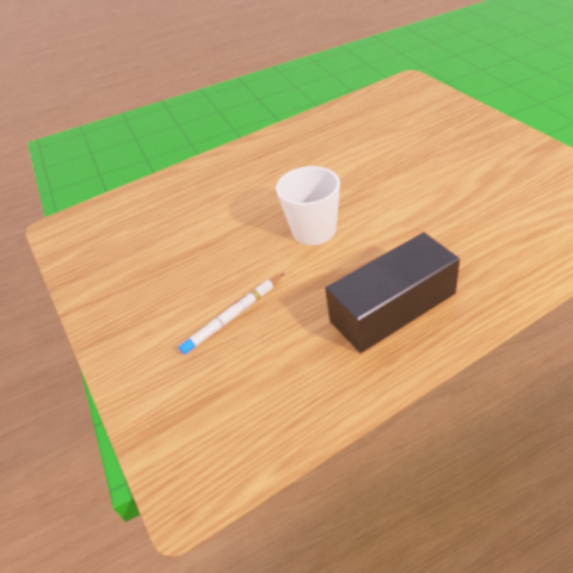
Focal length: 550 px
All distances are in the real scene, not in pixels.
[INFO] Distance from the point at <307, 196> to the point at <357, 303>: 169 mm
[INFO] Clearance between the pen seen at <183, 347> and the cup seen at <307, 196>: 44 mm
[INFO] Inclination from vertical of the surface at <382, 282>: 90°
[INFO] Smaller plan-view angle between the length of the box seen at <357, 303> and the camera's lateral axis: 32°
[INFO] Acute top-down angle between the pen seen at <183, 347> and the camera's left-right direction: 43°
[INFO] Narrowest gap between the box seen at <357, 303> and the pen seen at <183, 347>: 65 mm
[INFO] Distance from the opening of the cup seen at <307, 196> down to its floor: 50 mm
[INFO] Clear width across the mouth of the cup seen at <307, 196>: 54 mm
